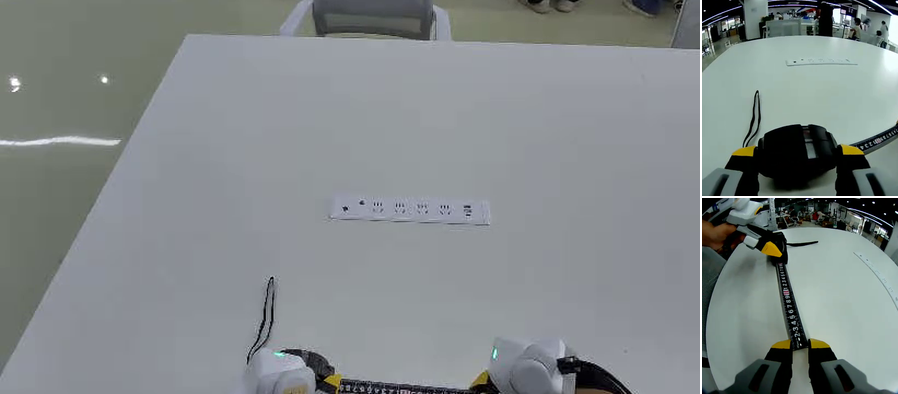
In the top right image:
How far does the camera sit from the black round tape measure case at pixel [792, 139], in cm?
7.9cm.
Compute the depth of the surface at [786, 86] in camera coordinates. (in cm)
26.4cm.
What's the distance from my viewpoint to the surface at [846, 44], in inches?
26.7in.
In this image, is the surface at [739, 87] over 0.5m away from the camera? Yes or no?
No.
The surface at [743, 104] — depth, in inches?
8.5in.
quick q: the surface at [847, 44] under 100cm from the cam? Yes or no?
Yes.
